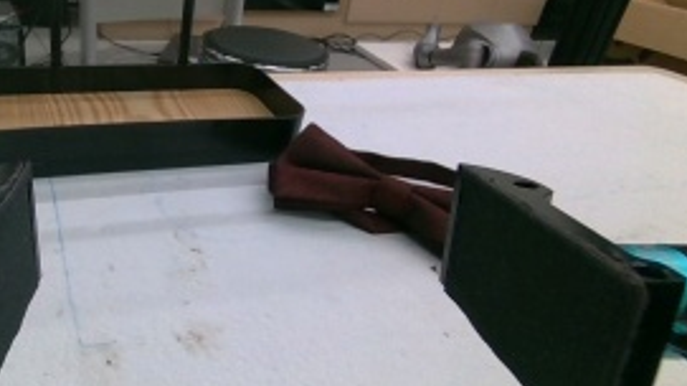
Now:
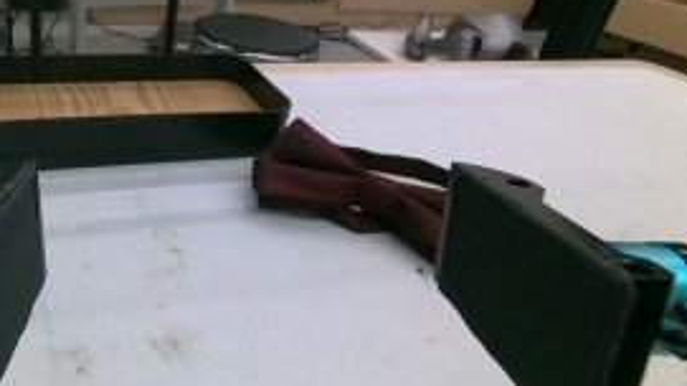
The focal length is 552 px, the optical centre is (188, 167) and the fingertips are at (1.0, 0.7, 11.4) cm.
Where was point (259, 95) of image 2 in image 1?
[273, 102]
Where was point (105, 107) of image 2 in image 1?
[123, 115]
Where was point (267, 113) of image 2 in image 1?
[281, 119]
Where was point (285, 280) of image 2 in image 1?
[302, 278]
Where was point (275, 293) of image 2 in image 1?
[293, 290]
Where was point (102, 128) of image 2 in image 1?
[121, 135]
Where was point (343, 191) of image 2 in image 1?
[357, 193]
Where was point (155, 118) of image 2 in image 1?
[172, 125]
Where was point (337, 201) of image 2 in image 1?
[351, 202]
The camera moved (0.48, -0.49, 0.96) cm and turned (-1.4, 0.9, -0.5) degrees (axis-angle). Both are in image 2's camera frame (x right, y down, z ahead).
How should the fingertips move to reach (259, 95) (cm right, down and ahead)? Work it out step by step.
In image 1: (273, 102)
Lens distortion: small
With the camera's turn undone = (273, 102) rotated by (1.4, -0.9, 0.5) degrees = (265, 89)
Disparity in x = 265 - 259 = 6 px, too small to triangulate
Depth by eye ≈ 37.3 cm
Right of the camera = (x - centre x) × depth / focal length = (259 - 188) × 37.3 / 552 = 4.8 cm
Down from the camera = (y - centre y) × depth / focal length = (95 - 167) × 37.3 / 552 = -4.9 cm
From the fingertips = (right, down, depth) - fingertips = (4.8, -4.9, 37.3) - (1.0, 0.7, 11.4) = (3.8, -5.6, 25.9) cm
Between the fingers? no
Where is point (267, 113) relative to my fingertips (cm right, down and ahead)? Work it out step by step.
In image 1: (281, 119)
Lens distortion: small
With the camera's turn undone = (281, 119) rotated by (1.4, -0.9, 0.5) degrees = (273, 106)
Disparity in y = 106 - 113 = -7 px, too small to triangulate
Depth by eye ≈ 31.9 cm
Right of the camera = (x - centre x) × depth / focal length = (267 - 188) × 31.9 / 552 = 4.6 cm
Down from the camera = (y - centre y) × depth / focal length = (113 - 167) × 31.9 / 552 = -3.1 cm
From the fingertips = (right, down, depth) - fingertips = (4.6, -3.1, 31.9) - (1.0, 0.7, 11.4) = (3.6, -3.8, 20.5) cm
Between the fingers? no
